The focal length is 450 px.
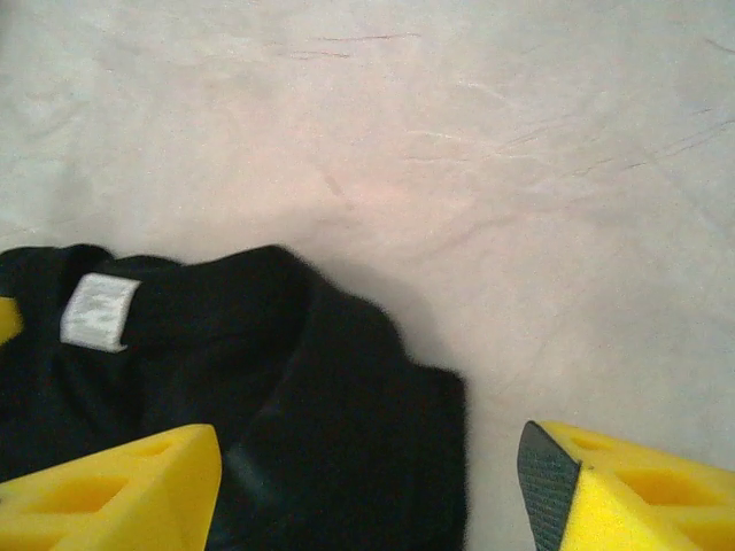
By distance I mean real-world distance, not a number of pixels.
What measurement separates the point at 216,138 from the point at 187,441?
15.7 cm

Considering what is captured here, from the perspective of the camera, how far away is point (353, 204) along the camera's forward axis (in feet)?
0.543

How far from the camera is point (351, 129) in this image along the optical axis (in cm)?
16.8

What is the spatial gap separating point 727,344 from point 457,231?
0.076 metres

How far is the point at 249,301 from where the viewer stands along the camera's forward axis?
0.490 feet

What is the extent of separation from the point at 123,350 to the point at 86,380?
0.026 metres

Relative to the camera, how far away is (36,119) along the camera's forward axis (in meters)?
0.283

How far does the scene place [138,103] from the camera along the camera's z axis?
23.3 centimetres

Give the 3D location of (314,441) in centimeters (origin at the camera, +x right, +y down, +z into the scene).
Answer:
(-1.3, 4.4, 12.0)

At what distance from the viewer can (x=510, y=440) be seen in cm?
13.3

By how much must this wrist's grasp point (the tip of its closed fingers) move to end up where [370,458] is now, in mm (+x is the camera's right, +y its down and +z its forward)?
(1, 15, 31)

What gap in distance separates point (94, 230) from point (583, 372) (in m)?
0.244

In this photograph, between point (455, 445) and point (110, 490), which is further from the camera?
point (455, 445)

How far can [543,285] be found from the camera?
132 mm

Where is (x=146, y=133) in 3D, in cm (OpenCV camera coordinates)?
(-11.0, -7.3, 22.8)

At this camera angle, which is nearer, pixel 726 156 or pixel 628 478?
pixel 628 478

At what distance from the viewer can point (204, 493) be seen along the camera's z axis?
0.289 feet

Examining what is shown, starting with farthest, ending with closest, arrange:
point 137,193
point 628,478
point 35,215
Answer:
point 35,215 > point 137,193 > point 628,478

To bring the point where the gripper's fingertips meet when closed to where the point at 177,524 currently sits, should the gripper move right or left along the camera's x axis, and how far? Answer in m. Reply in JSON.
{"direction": "left", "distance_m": 0.033}

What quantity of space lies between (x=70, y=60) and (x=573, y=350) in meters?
0.314

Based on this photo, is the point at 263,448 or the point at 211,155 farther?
the point at 211,155

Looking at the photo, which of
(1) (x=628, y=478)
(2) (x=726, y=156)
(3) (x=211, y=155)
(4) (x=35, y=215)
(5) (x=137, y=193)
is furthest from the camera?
(4) (x=35, y=215)

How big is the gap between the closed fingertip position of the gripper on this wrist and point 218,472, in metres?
0.032

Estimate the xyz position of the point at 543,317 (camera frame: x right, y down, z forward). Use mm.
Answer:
(53, 12, 131)

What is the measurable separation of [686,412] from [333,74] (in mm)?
159

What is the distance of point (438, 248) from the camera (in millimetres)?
149

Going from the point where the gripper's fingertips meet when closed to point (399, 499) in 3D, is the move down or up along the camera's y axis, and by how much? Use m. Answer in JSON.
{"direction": "down", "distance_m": 0.026}
